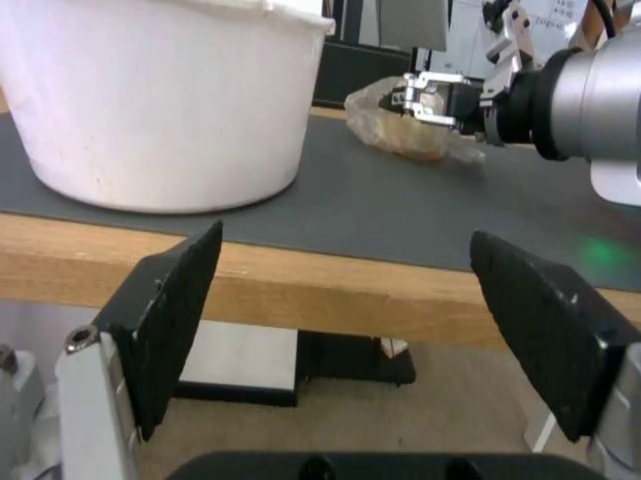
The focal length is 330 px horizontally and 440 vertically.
1. What's the z-distance of the surface at 318,444 from the camera?
about 102 cm
2. How far off is the surface at 489,393 from whoever took this picture?
about 125 cm
3. is the surface at 569,204 more distant from the lens than the surface at 573,87
(yes/no)
yes
